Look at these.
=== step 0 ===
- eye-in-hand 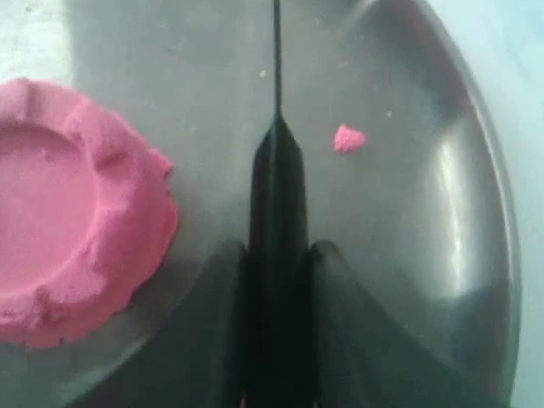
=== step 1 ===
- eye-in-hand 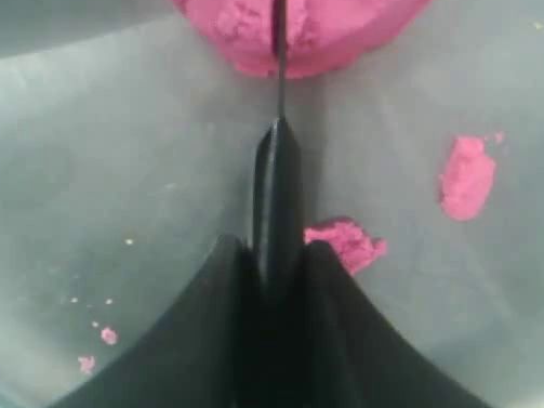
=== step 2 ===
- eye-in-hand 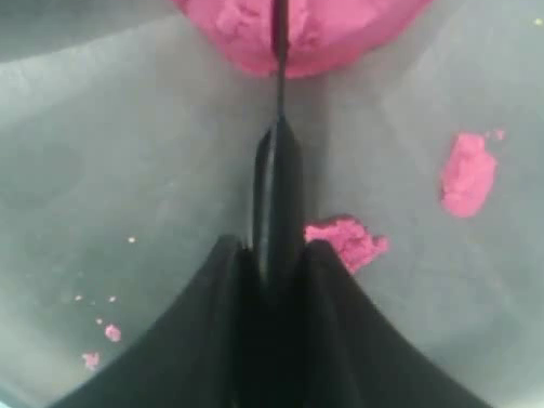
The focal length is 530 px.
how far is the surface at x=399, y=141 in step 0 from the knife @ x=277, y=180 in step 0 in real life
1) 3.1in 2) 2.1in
1)
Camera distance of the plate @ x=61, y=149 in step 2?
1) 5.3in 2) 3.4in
1)
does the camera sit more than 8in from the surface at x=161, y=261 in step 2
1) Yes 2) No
2)
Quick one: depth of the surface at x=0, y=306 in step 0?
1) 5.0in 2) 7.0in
1)
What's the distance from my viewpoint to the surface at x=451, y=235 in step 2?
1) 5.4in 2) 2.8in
1)
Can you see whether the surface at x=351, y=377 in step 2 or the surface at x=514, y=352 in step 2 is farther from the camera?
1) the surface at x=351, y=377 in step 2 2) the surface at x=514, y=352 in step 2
2)
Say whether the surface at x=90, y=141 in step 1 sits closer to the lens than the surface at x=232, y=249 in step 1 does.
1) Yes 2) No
2)
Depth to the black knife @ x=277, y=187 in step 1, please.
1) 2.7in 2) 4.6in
2)
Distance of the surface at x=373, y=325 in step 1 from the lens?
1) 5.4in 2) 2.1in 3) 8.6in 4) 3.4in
4)
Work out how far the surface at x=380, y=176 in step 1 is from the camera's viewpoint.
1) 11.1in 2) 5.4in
2)
